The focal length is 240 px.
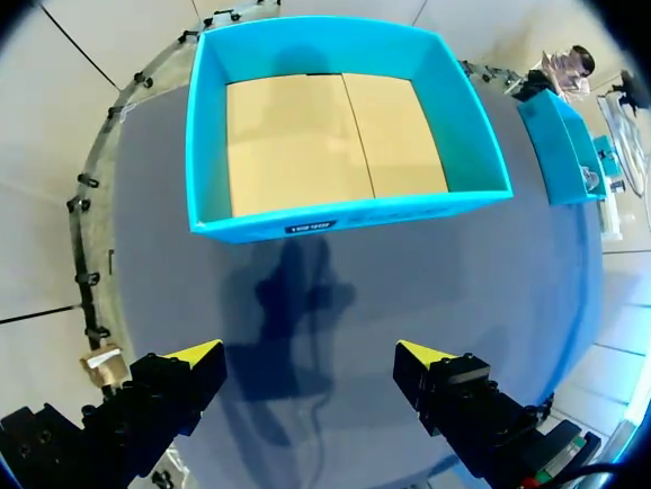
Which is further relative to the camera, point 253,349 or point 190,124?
point 253,349

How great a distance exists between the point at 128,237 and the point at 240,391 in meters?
0.317

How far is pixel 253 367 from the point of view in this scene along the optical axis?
0.315 meters

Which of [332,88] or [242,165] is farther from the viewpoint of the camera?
[332,88]

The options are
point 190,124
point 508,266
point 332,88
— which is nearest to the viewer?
point 190,124

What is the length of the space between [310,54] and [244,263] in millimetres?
357

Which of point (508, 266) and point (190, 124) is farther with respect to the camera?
point (508, 266)

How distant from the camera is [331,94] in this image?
1.169ft

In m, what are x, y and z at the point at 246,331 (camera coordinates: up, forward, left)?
(-0.127, 0.318, 0.115)

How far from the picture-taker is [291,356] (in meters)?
0.323

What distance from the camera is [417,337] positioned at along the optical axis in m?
0.351

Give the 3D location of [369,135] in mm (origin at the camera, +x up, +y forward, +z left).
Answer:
(179, 360, -75)

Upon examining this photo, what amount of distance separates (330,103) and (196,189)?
0.281 m

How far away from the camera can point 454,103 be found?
0.287 metres

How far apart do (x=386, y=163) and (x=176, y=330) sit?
427mm

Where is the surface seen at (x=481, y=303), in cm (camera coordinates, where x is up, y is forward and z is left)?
(-10.8, 37.3, -29.8)

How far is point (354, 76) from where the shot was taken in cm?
36.5

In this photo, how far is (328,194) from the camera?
34.4 cm

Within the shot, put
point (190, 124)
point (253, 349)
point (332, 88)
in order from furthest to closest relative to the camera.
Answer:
point (332, 88)
point (253, 349)
point (190, 124)

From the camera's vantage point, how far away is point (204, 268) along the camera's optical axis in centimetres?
31.6

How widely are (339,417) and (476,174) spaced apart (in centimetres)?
44.3

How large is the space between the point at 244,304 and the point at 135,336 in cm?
22.1

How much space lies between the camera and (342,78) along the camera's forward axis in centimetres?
36.2
